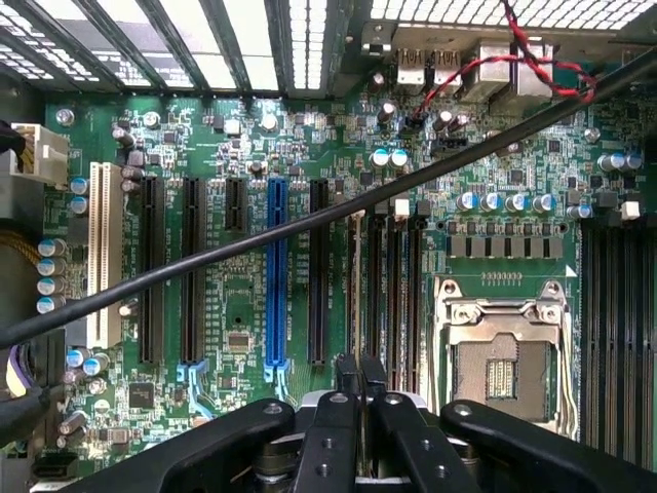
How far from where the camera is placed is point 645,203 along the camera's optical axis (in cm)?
21.5

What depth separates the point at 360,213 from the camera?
0.636 ft

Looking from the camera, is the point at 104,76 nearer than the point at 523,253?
Yes

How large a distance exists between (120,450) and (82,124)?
16.3 centimetres

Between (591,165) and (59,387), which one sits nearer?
(59,387)

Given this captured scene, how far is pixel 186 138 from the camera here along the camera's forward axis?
0.202m

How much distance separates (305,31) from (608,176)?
178 millimetres

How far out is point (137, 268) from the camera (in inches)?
7.85

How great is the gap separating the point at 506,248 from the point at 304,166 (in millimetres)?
111

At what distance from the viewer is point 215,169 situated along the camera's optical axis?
203mm

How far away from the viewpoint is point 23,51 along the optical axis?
161 mm

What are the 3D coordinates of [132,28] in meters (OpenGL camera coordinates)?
(-0.071, 0.081, -0.145)

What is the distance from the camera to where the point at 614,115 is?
21.5 cm

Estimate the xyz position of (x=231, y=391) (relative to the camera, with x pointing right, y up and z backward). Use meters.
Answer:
(-0.049, -0.071, -0.203)

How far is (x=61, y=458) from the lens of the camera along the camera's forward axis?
19.4 cm

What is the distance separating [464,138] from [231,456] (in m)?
0.177

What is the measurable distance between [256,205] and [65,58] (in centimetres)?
10.0

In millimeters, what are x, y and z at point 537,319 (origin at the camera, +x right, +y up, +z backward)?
(109, -36, -208)

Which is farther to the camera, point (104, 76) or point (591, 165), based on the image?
point (591, 165)

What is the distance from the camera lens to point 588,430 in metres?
0.210

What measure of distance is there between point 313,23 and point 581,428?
0.232 metres
